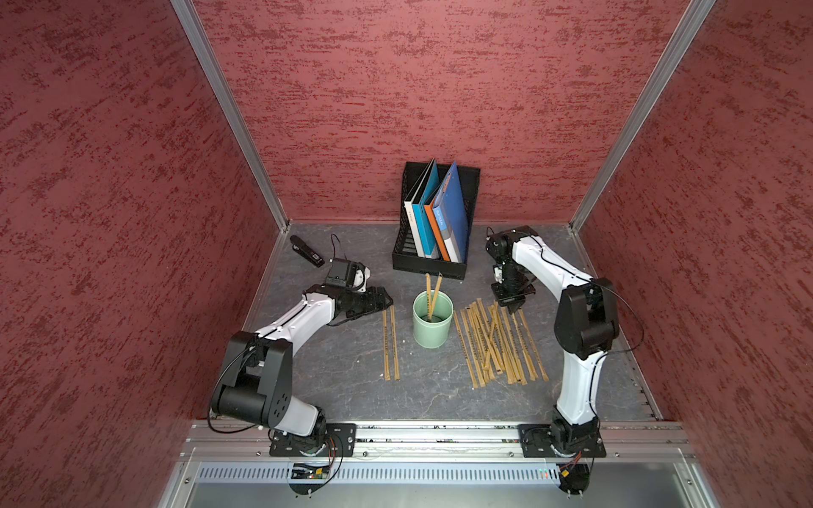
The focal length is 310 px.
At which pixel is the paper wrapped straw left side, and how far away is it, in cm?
(396, 376), 85.4 cm
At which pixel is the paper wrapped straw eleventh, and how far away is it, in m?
(499, 369), 0.849 m
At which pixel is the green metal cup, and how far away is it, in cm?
(434, 334), 86.7 cm
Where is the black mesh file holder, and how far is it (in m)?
(405, 256), 1.024 m
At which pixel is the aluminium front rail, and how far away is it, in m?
(671, 442), 0.773 m
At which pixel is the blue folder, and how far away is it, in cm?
(449, 199), 90.7 cm
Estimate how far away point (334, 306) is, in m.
0.65
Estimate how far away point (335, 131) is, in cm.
96.1
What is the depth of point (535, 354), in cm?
89.5
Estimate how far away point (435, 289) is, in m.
0.85
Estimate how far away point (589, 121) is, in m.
0.94
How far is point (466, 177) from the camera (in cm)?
104.2
